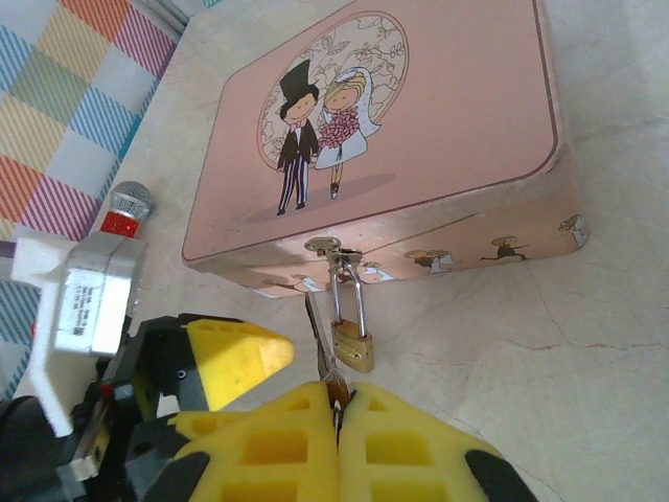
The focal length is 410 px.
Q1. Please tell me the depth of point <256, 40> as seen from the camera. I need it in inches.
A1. About 21.6 in

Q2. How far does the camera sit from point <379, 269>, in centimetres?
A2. About 25.9 cm

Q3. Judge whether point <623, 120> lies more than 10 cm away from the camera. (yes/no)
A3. Yes

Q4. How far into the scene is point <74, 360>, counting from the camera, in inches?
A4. About 6.6 in

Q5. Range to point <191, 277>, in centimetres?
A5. About 42.3 cm

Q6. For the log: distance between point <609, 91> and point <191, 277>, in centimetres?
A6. About 37.8 cm

